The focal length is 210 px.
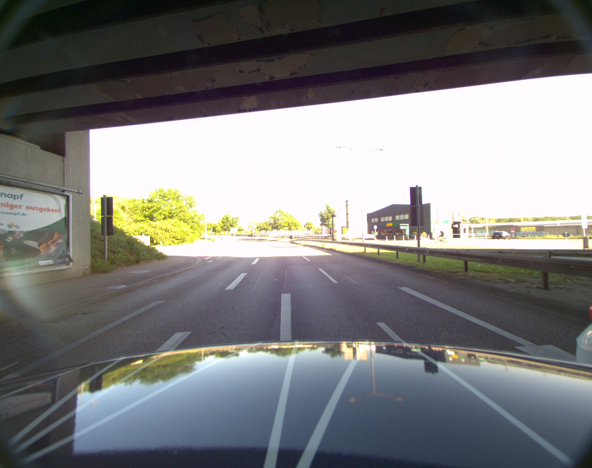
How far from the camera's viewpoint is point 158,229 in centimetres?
4064

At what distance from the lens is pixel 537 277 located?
14.6 feet

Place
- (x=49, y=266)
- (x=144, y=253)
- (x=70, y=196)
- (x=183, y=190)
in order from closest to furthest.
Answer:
1. (x=49, y=266)
2. (x=70, y=196)
3. (x=144, y=253)
4. (x=183, y=190)

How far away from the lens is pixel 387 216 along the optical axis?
51186mm

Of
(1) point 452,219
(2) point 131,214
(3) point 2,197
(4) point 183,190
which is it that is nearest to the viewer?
(3) point 2,197

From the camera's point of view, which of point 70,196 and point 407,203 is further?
point 407,203

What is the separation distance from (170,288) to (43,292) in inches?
132

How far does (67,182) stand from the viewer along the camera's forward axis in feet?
25.1

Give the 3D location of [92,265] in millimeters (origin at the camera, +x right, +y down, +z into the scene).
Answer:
(-8666, 1244, 8798)

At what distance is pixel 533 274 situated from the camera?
454 centimetres

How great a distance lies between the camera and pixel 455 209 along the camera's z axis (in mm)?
44206

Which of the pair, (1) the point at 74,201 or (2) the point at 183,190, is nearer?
(1) the point at 74,201

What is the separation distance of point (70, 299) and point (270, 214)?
54.2 m

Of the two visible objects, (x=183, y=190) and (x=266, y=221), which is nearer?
(x=183, y=190)

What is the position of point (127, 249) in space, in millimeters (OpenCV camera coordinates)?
(-10545, 807, 12927)

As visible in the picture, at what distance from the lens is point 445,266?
886cm

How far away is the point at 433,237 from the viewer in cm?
4083

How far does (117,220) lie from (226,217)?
22.4m

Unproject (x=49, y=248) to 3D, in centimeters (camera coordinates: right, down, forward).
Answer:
(-833, 40, 700)

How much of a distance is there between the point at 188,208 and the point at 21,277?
54.5 m

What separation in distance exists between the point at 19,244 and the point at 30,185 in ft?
5.83

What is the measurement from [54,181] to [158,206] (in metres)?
53.4

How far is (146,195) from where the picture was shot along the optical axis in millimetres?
54254
